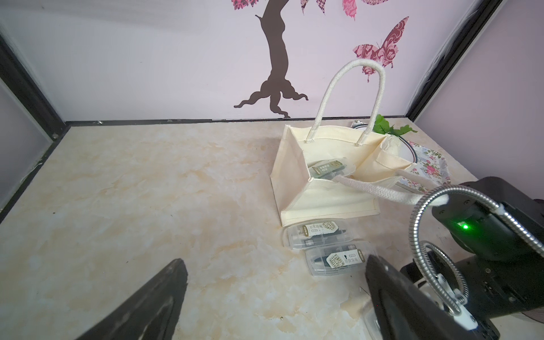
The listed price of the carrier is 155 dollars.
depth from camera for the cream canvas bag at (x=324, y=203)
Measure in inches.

14.4 in

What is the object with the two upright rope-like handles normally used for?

Carrying items

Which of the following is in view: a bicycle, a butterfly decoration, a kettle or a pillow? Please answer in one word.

Butterfly

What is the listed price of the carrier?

The listed price of the carrier is 155 dollars.

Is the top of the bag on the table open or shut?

It is open.

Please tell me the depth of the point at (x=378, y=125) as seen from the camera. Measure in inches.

24.9 in

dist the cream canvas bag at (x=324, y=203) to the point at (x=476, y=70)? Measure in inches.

28.1 in

